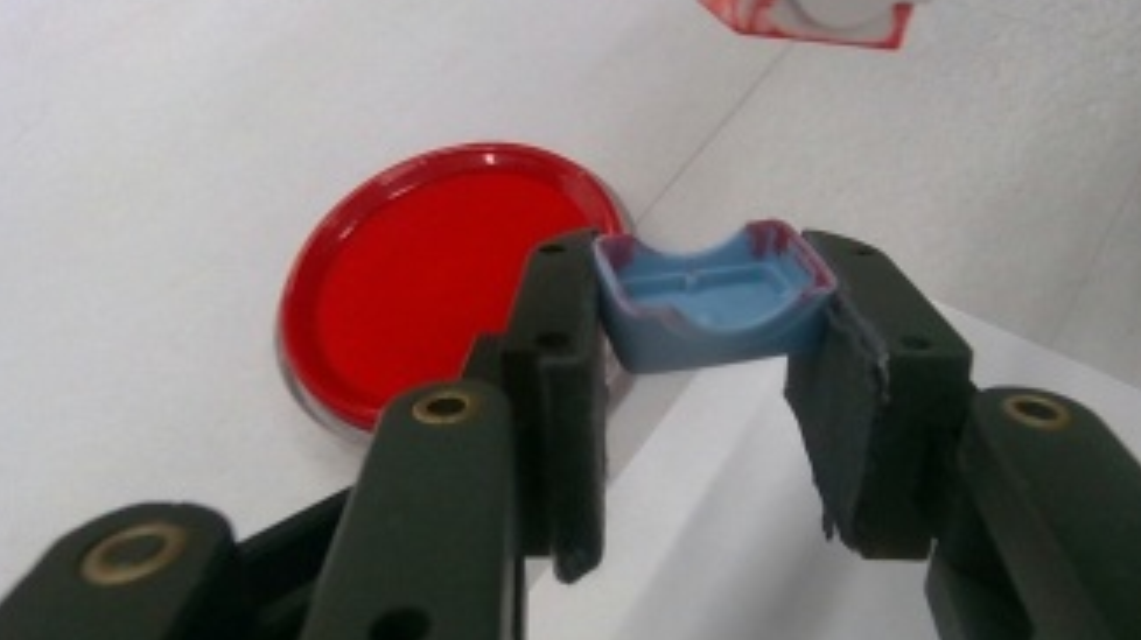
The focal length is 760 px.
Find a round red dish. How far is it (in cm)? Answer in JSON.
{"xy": [407, 271], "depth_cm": 16.7}
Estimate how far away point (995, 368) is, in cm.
14.9
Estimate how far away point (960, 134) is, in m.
0.18
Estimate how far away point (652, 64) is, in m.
0.21
